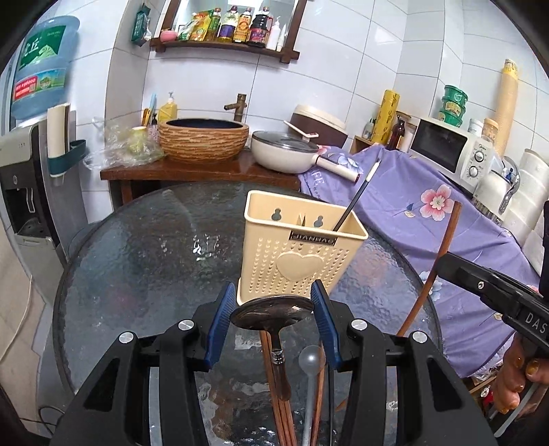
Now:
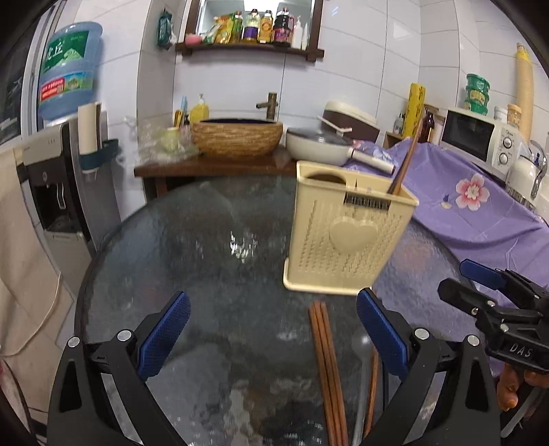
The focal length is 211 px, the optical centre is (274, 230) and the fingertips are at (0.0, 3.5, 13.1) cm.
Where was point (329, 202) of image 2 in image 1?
[275, 238]
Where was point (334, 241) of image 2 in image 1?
[281, 271]
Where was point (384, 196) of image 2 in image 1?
[331, 233]
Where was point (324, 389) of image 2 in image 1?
[274, 400]
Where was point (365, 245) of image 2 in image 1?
[312, 273]
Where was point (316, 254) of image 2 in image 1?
[265, 280]
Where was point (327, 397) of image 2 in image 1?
[278, 406]
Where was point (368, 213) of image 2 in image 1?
[314, 247]
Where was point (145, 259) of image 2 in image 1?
[112, 269]
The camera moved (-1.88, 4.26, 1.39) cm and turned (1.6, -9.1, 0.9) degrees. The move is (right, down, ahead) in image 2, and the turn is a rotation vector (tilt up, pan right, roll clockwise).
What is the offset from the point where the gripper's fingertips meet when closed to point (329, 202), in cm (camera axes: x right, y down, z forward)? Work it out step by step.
In image 1: (275, 238)
Lens distortion: small
Without the rotation = (275, 238) rotated by (-1.6, 9.1, -0.9) degrees = (309, 244)
Disparity in y = 244 - 202 = 42 px
Pixels from centre = 244 - 230 = 14 px
Depth = (focal length · move down - pixels from centre · move ahead) / disparity = (211 · 4.26 - 14 · 1.39) / 42 = (898.86 - 19.46) / 42 = 879.4 / 42 = 20.9 cm
Right of the camera ≈ 5.6 cm
Down from the camera ≈ -2.9 cm
From the fingertips = (right, down, depth) - fingertips = (5.6, -2.9, 20.9) - (0.0, 3.5, 13.1) = (5.6, -6.4, 7.8) cm
Is that point where the fingertips would close? no
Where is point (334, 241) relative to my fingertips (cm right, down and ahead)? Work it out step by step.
In image 1: (281, 271)
Lens distortion: small
Without the rotation = (281, 271) rotated by (-1.6, 9.1, -0.9) degrees = (316, 278)
Disparity in y = 278 - 241 = 37 px
Pixels from centre = 278 - 230 = 48 px
Depth = (focal length · move down - pixels from centre · move ahead) / disparity = (211 · 4.26 - 48 · 1.39) / 37 = (898.86 - 66.72) / 37 = 832.14 / 37 = 22.5 cm
Right of the camera ≈ 6.6 cm
Down from the camera ≈ 1.2 cm
From the fingertips = (right, down, depth) - fingertips = (6.6, 1.2, 22.5) - (0.0, 3.5, 13.1) = (6.6, -2.3, 9.4) cm
Is that point where the fingertips would close? no
